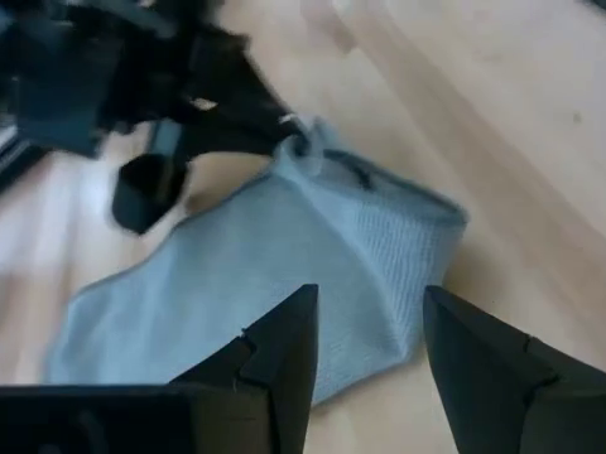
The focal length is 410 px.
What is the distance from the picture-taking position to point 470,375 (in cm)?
7.4

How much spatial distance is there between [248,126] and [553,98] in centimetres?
15.4

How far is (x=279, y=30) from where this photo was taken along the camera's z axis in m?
0.34

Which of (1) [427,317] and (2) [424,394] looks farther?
(2) [424,394]

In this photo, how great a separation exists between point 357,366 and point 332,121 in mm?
149

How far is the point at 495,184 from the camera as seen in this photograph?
0.574 feet

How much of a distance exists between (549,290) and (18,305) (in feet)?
1.38

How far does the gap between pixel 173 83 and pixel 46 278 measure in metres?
0.26

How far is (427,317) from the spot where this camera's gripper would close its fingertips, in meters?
0.02

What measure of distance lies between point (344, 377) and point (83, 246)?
0.924ft

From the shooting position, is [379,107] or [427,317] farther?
[379,107]

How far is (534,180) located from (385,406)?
0.11 metres

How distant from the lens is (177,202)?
284mm

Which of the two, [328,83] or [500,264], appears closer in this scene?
[500,264]

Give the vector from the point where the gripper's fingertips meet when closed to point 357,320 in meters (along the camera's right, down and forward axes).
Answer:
(0.005, 0.020, 0.064)

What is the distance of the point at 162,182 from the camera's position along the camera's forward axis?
263 mm

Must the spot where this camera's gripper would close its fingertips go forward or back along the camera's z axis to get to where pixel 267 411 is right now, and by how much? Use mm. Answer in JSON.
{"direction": "back", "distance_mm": 52}

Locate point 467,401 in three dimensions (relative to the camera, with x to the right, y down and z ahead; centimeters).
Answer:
(3.1, 3.3, 7.5)

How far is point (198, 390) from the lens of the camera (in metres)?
0.04

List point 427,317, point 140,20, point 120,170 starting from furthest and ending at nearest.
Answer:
point 120,170, point 140,20, point 427,317

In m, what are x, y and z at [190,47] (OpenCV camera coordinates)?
(-0.056, -0.090, 0.210)

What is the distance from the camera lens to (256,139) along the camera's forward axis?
0.774ft

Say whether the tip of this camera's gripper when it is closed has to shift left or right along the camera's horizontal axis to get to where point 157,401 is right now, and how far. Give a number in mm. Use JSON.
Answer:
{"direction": "left", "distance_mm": 31}

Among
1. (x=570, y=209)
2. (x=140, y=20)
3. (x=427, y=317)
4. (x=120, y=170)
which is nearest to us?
(x=427, y=317)

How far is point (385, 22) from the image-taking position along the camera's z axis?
0.867 feet

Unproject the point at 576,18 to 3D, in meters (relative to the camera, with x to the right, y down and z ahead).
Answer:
(0.132, -0.101, 0.186)

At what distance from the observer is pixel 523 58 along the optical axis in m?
0.19
